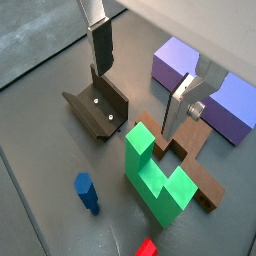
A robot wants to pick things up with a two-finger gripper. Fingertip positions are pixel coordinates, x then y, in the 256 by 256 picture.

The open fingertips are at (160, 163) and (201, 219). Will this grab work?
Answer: Yes

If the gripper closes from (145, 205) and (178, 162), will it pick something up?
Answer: Yes

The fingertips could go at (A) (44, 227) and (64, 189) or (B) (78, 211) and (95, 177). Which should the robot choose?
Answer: B

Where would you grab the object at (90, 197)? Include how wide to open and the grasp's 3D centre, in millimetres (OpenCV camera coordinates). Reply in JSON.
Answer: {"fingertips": [[73, 206], [100, 180]], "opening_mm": 43, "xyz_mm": [-51, 67, 213]}

